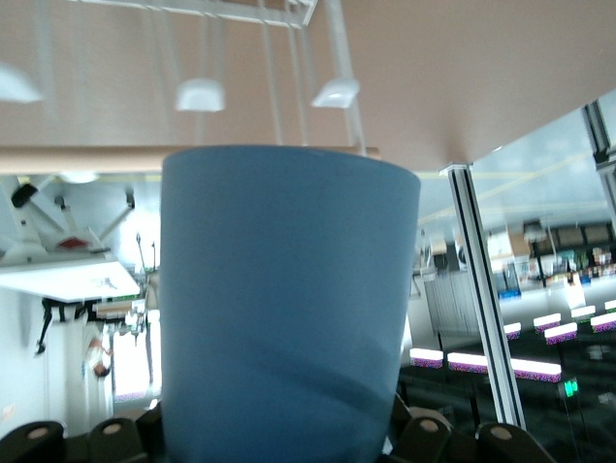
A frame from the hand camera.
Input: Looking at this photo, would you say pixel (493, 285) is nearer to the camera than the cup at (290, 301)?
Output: No.
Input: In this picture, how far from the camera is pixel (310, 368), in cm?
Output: 9 cm from the camera.
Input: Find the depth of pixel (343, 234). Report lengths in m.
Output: Maybe 0.09 m.
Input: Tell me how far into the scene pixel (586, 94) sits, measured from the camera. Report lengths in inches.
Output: Roughly 24 in.
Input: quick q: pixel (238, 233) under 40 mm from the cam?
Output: No.
